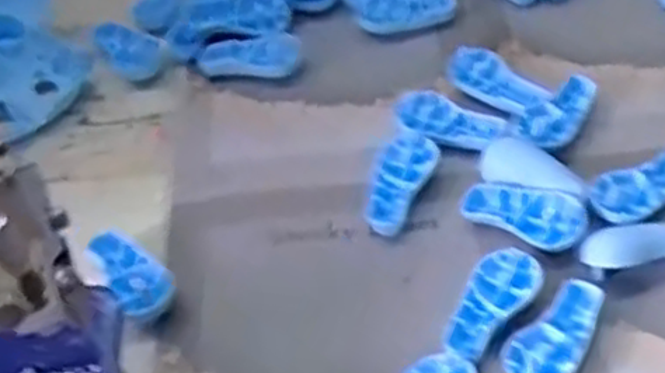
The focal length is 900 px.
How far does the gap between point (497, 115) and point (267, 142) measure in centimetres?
14.7

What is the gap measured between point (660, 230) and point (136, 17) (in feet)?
1.305

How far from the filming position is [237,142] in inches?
23.12

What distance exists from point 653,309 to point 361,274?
0.513 ft

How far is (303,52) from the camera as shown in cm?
61.5

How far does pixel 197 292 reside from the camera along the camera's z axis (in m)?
0.505

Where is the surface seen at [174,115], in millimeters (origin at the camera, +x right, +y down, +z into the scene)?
(-101, -45, 608)

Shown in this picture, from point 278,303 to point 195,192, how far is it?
0.363 ft

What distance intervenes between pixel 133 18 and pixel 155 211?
17.8 centimetres

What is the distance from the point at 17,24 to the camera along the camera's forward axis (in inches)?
25.31

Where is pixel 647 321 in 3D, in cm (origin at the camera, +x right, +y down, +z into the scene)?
(16.1, 6.9, 44.3)

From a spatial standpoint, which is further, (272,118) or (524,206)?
(272,118)

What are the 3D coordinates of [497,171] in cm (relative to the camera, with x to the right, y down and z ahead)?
(9.6, -0.8, 51.5)

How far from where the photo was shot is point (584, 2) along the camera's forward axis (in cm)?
62.4

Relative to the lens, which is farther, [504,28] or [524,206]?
[504,28]

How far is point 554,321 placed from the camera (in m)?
0.441

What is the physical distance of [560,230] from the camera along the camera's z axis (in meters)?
0.482

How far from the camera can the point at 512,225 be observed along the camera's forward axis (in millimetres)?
491

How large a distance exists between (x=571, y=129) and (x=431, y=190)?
0.093 metres

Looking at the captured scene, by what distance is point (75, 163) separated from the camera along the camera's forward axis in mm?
591
